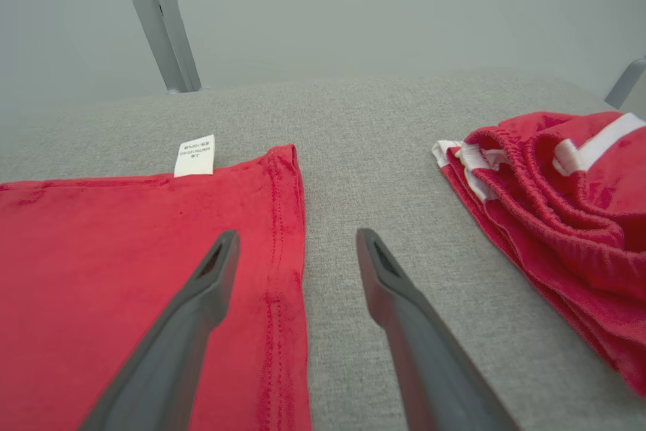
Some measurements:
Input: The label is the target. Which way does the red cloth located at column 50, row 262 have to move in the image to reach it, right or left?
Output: right
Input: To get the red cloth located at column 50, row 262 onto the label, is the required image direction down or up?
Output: up
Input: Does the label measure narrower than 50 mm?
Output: yep
